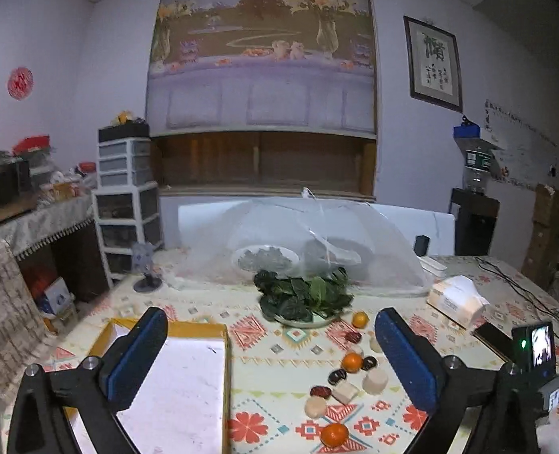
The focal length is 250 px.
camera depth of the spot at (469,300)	41 centimeters.
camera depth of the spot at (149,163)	146 centimeters.
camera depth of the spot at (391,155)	146 centimeters.
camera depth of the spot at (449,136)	140 centimeters.
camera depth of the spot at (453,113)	135 centimeters.
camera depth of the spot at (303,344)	41 centimeters.
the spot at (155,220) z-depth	152 centimeters.
